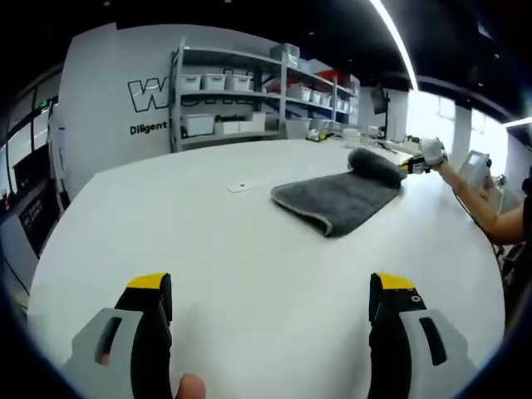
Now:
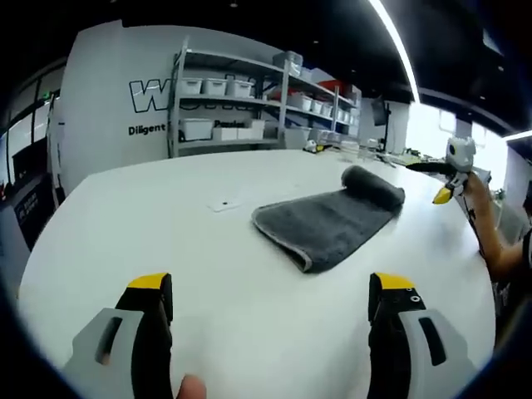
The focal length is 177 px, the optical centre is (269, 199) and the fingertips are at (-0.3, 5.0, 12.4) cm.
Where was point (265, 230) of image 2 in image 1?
[285, 204]
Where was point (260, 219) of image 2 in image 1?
[279, 195]
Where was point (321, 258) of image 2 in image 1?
[340, 223]
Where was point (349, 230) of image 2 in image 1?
[360, 203]
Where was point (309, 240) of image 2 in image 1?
[326, 210]
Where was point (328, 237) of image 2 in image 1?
[343, 208]
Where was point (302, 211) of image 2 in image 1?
[316, 188]
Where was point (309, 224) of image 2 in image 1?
[324, 198]
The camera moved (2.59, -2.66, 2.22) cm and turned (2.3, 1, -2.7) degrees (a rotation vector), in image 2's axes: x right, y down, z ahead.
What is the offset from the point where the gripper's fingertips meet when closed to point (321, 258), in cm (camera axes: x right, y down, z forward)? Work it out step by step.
Match in image 1: (340, 223)
Lens distortion: too large to triangulate
Depth ≈ 20.2 cm
Right of the camera ≈ 6.4 cm
Down from the camera ≈ 7.3 cm
Offset = (right, down, depth) − fingertips = (6.4, 7.3, 20.2) − (-0.3, 5.0, 12.4) = (6.7, 2.3, 7.8) cm
Between the fingers? no
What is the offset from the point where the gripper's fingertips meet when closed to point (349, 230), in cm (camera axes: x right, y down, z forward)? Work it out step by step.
Match in image 1: (360, 203)
Lens distortion: too large to triangulate
Depth ≈ 27.4 cm
Right of the camera ≈ 13.6 cm
Down from the camera ≈ 5.3 cm
Offset = (right, down, depth) − fingertips = (13.6, 5.3, 27.4) − (-0.3, 5.0, 12.4) = (13.9, 0.3, 15.0) cm
Between the fingers? no
